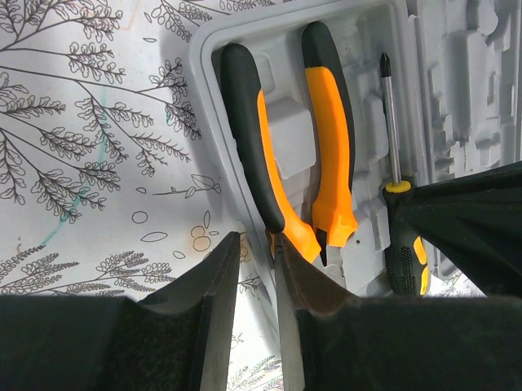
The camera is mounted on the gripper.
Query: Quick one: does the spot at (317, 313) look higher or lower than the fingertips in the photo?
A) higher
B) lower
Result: B)
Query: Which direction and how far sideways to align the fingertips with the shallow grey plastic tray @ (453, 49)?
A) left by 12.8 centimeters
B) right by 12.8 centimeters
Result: B)
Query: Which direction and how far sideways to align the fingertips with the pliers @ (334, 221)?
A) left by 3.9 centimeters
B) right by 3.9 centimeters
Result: B)
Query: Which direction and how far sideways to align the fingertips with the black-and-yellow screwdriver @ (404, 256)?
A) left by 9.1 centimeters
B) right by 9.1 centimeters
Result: B)
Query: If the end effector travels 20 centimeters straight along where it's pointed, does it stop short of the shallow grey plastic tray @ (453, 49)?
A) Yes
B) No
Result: B)
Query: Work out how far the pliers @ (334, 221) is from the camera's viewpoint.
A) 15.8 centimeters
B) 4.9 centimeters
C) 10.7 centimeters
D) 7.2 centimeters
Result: A)
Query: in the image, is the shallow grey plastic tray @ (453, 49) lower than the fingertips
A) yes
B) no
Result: B)
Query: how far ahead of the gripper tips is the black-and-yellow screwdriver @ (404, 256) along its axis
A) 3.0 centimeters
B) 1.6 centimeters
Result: B)
